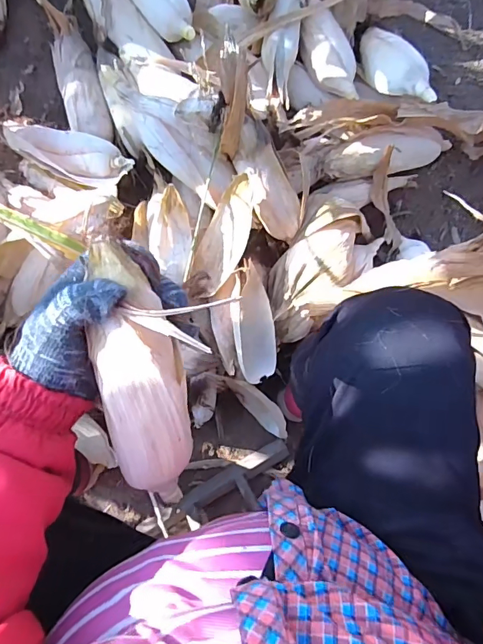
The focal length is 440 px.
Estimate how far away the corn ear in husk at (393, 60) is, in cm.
68.9
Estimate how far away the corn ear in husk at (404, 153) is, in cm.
69.8
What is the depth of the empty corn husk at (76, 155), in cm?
62.0
